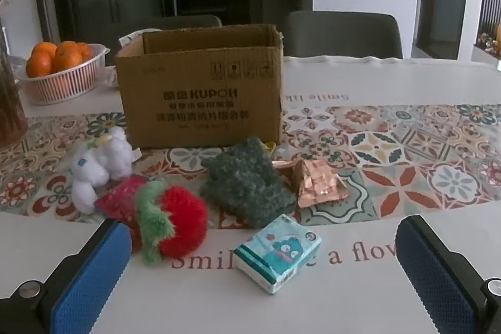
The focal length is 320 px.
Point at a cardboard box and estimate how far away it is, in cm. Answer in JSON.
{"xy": [209, 85], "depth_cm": 43.4}
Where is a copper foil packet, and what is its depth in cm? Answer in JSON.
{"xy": [316, 185], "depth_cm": 37.4}
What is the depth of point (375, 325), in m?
0.236
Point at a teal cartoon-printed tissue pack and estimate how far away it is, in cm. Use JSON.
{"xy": [273, 256], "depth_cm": 28.2}
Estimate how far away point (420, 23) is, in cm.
335.0
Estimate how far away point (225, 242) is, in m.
0.329
